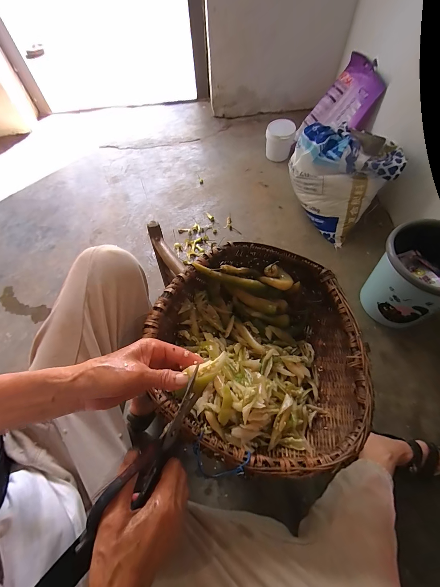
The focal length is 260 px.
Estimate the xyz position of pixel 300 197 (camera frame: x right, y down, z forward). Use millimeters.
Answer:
(334, -397, 1055)

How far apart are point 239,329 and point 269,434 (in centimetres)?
18.9

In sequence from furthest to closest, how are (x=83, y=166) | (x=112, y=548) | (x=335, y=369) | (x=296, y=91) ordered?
1. (x=296, y=91)
2. (x=83, y=166)
3. (x=335, y=369)
4. (x=112, y=548)

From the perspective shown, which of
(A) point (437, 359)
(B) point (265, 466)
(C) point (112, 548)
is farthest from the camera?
(A) point (437, 359)

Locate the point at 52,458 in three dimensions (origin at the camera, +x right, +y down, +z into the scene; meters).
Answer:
(-0.232, 0.229, 0.354)

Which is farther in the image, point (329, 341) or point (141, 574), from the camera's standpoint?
point (329, 341)

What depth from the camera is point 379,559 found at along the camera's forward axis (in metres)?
0.383

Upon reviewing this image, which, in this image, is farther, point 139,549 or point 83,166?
point 83,166

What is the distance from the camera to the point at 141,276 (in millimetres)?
428

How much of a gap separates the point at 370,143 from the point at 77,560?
1245 mm

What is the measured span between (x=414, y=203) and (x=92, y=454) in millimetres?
1320

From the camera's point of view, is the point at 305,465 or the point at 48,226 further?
the point at 48,226

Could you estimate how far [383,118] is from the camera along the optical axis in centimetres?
105.2

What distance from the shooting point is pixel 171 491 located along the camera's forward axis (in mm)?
272

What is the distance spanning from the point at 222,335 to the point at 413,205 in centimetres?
104.9

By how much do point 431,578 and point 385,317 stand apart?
0.618 m

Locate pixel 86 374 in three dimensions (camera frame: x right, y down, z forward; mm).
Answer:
(-136, 83, 259)

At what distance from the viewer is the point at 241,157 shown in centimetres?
134.2

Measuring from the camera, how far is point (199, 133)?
1.421 metres

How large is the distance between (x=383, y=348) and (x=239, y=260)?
63.1 centimetres

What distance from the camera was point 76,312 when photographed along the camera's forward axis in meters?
0.370

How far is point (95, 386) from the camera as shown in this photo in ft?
0.846

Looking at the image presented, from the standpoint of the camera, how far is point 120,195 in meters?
1.203
